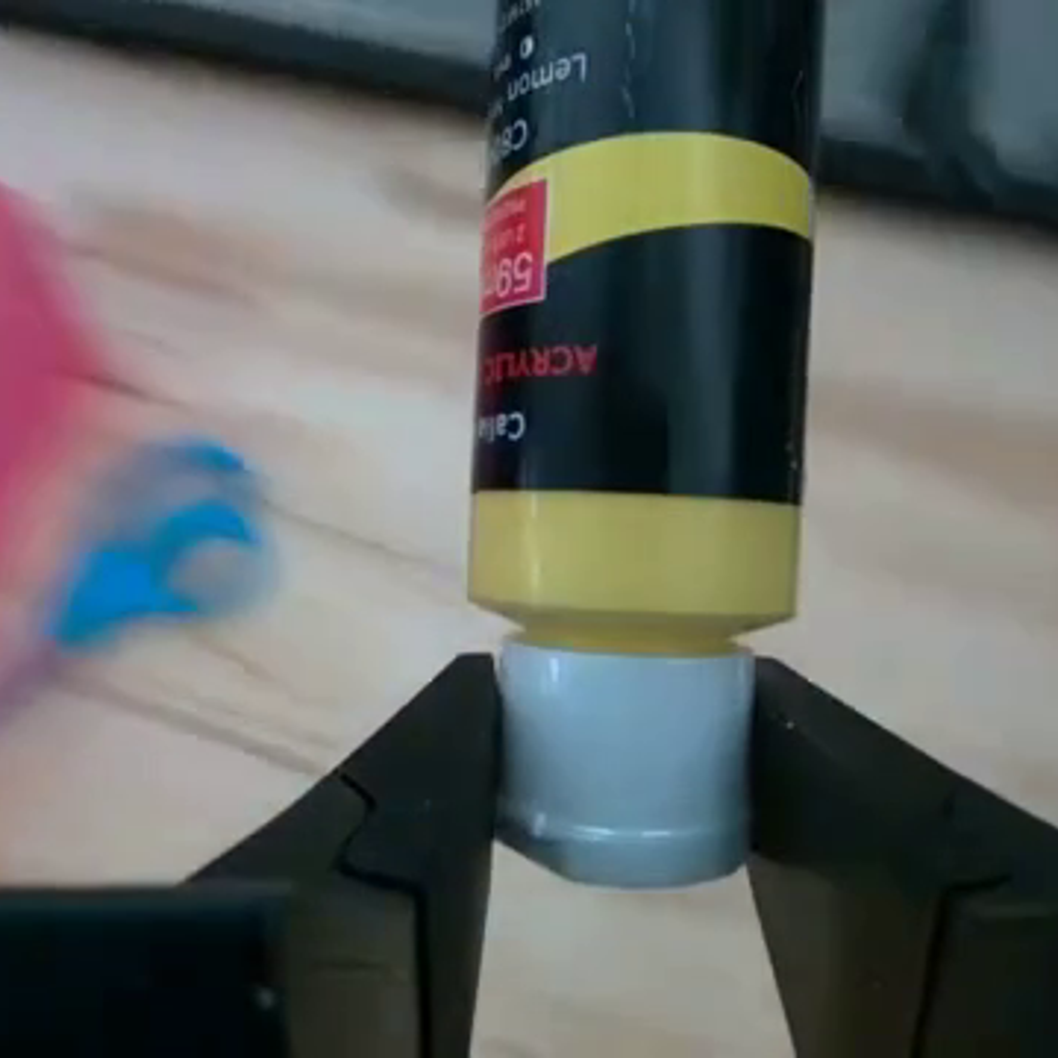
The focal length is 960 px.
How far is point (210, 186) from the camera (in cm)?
37.3
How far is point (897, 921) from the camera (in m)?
0.06
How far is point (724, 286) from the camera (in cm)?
8.5
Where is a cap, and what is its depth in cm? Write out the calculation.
Location: (627, 721)
Endpoints: (617, 886), (627, 657)
Size in pixels = √((627 - 617)² + (886 - 657)²) = 229 px
Real size ≈ 2.1 cm
Distance = focal length · real size / size in pixels = 960 · 2.1 / 229 = 8.8 cm
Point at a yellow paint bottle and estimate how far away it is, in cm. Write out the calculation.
Location: (653, 116)
Endpoints: (476, 432), (799, 447)
Size in pixels = √((799 - 476)² + (447 - 432)²) = 323 px
Real size ≈ 3.1 cm
Distance = focal length · real size / size in pixels = 960 · 3.1 / 323 = 9.2 cm
